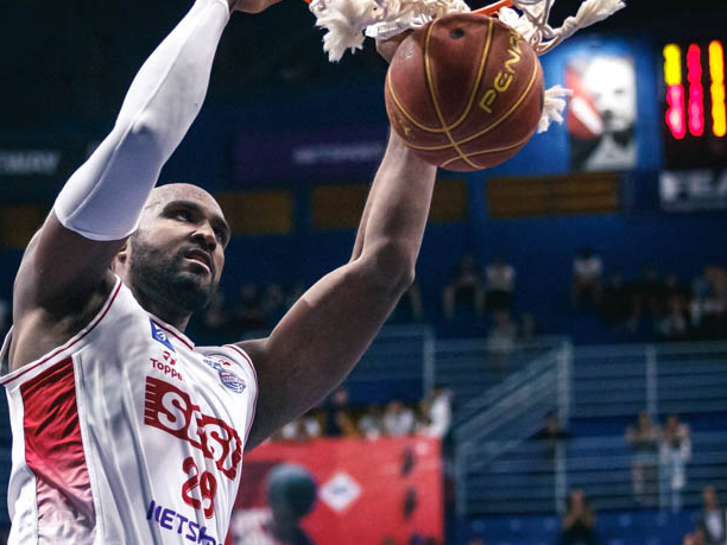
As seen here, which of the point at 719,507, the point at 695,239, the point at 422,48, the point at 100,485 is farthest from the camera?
the point at 695,239

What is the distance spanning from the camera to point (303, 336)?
3.58 m

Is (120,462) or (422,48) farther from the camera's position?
(422,48)

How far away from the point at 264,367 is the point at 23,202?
19055 mm

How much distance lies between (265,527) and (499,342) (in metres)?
4.44

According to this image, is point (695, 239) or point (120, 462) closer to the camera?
point (120, 462)

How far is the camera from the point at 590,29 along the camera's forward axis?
1889 cm

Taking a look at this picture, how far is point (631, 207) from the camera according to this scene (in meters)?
18.2

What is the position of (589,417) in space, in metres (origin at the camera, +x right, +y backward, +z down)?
(2.67, -17.56, 1.71)

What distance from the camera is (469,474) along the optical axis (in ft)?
55.9

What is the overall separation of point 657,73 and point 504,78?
9.25 metres

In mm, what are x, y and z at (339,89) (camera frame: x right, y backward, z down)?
(-358, -21684, -2686)

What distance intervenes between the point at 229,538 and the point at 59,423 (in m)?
12.9

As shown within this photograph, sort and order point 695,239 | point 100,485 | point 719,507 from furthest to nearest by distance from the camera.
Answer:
point 695,239 > point 719,507 > point 100,485

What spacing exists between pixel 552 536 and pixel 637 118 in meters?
5.04

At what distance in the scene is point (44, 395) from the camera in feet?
9.94

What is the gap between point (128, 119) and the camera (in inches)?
108

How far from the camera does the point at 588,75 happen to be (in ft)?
59.0

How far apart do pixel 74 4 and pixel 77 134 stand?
239 cm

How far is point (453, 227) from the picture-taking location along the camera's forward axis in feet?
71.1

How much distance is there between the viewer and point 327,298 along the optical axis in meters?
3.57

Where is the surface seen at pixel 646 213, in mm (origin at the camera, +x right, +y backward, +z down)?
(3463, -18209, -727)

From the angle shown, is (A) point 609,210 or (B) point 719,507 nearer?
(B) point 719,507
